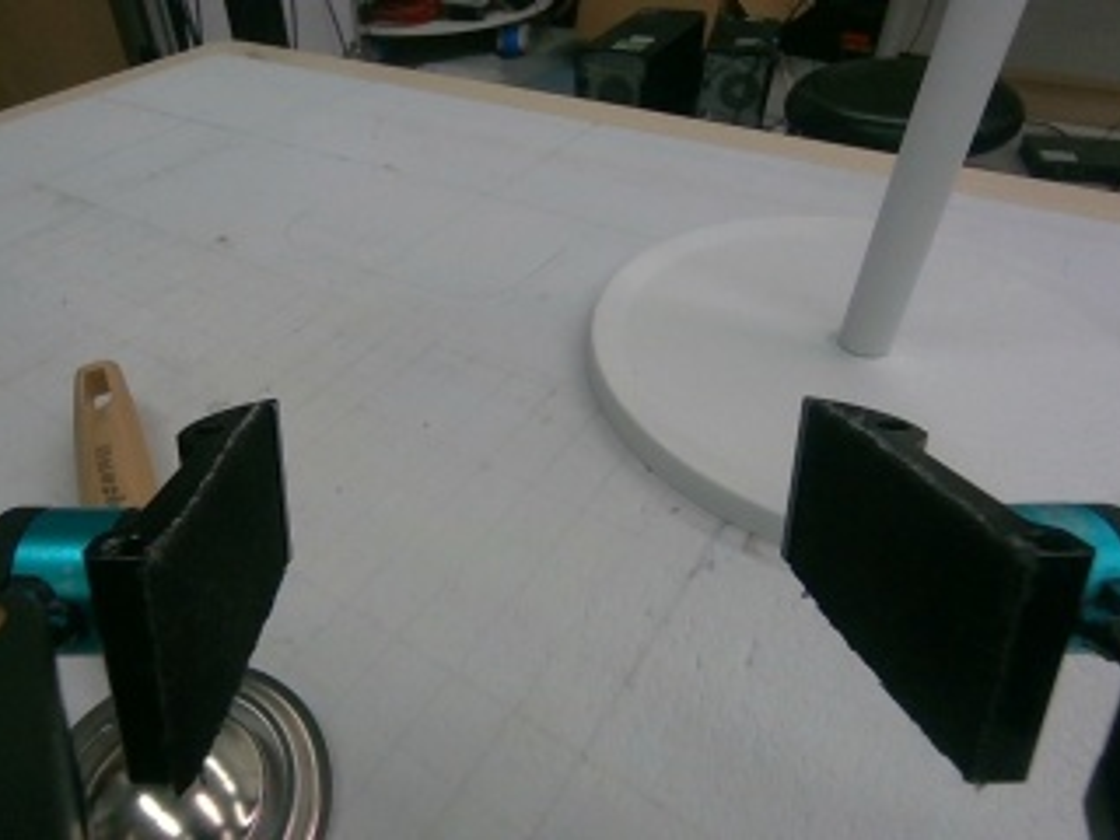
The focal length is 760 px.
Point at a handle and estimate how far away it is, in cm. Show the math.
Location: (110, 453)
Opposite edges: (76, 437), (142, 431)
Apparent size = √((142 − 76)² + (437 − 431)²) = 66 px
True size ≈ 2.1 cm
Depth = focal length × true size / apparent size = 760 × 2.1 / 66 = 24.2 cm
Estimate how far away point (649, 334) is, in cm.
29.9
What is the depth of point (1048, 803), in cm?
17.3
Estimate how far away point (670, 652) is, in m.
0.206
